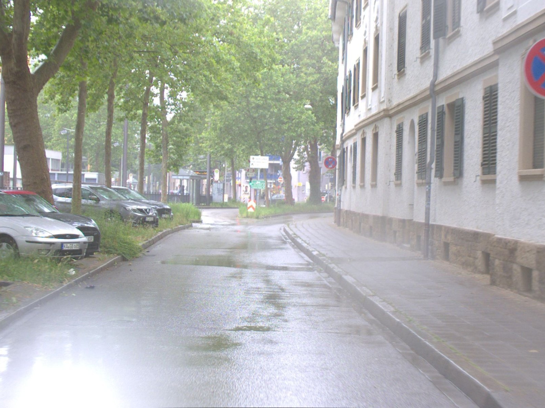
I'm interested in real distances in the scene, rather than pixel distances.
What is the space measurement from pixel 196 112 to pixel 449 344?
5495cm

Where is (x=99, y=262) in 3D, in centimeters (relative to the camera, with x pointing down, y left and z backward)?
(112, 335, -2251)

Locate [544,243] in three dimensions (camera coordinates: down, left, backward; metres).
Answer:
(0.52, -3.61, -15.58)

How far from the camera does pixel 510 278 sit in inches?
688

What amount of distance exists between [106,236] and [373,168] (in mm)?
16827

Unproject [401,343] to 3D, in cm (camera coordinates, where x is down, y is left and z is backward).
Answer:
(136, -126, -1144)

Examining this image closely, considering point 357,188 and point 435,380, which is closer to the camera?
point 435,380

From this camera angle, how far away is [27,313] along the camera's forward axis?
1322cm

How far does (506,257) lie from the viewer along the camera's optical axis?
17.9 metres

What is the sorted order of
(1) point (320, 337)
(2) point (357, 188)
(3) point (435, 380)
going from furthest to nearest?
(2) point (357, 188) → (1) point (320, 337) → (3) point (435, 380)

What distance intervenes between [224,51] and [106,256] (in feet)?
78.1

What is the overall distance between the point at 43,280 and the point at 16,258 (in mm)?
1464

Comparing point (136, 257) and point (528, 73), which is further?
point (136, 257)

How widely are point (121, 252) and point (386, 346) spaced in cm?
1551

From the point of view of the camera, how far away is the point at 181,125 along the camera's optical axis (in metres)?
63.9

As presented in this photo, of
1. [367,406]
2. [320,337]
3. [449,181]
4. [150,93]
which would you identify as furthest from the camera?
[150,93]

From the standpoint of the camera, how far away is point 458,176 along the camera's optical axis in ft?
79.8

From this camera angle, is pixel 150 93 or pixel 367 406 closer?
pixel 367 406

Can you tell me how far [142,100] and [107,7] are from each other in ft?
77.0

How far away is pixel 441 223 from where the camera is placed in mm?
26002

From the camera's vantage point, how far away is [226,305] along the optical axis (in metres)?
15.0

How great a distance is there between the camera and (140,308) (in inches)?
554

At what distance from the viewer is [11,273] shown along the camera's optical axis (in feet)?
55.7
